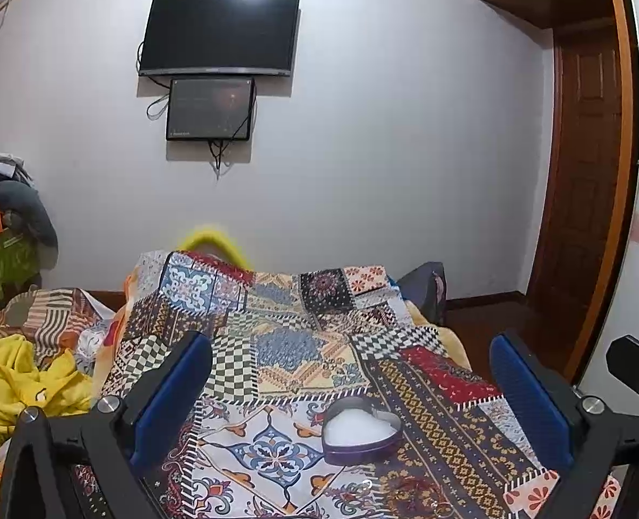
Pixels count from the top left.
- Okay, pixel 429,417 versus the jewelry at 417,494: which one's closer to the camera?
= jewelry at 417,494
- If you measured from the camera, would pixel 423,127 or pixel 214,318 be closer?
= pixel 214,318
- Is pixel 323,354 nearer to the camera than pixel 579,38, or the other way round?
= pixel 323,354
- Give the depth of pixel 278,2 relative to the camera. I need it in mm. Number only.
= 1206
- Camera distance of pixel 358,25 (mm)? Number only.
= 1374
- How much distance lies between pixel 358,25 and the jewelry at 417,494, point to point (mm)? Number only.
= 1812
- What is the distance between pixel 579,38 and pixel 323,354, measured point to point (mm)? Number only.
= 2379
